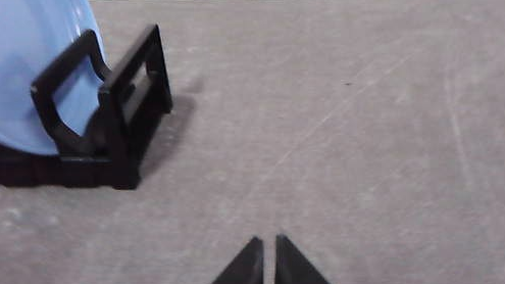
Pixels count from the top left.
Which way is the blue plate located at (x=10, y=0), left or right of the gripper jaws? left
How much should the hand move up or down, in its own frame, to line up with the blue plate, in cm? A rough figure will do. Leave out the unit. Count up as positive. 4
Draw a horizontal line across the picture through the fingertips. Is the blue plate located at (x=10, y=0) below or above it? above
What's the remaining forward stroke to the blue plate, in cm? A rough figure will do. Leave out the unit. 26
